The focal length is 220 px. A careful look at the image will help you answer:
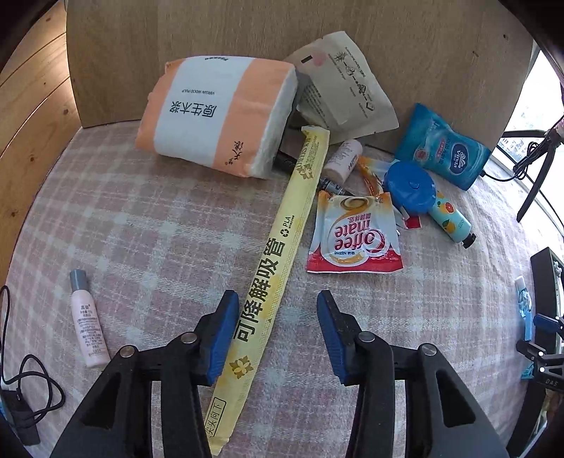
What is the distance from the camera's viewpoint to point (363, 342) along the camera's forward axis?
0.072 meters

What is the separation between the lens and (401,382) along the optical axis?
10.8 centimetres

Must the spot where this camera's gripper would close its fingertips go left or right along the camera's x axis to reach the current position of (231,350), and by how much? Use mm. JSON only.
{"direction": "left", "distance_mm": 25}

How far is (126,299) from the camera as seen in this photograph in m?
0.117

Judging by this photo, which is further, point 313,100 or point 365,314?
point 313,100

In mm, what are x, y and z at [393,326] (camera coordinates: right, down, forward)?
(79, 60, 125)

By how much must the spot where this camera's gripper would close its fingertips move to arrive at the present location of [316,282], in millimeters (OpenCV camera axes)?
(24, -7, 4)

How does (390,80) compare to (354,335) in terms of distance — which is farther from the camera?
(390,80)

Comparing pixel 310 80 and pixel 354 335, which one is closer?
pixel 354 335

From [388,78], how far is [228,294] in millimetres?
208

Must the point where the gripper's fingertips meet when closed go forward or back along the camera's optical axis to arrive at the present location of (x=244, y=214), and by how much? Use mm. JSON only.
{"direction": "forward", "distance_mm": 20}

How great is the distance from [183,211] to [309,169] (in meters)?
0.096

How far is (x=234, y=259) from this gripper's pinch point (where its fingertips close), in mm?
35

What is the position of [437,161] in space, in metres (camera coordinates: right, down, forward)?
(0.166, -0.081, 0.171)

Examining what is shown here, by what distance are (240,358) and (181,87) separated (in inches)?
6.87

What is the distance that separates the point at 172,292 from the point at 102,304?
6.2 centimetres

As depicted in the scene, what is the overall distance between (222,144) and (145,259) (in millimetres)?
94

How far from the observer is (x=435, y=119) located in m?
0.142

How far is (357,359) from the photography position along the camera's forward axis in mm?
67

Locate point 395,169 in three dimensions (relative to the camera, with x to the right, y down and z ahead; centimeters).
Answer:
(9.8, -5.8, 15.7)

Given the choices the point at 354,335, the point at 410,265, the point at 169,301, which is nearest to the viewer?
the point at 354,335

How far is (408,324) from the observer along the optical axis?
12.5 cm

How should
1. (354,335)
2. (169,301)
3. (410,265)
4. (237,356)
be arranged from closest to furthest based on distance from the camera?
(354,335) → (237,356) → (169,301) → (410,265)

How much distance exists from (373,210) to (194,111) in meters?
0.138

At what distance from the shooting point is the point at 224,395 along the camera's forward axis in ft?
0.296

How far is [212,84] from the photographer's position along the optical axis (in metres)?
0.109

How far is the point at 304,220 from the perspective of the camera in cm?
13.5
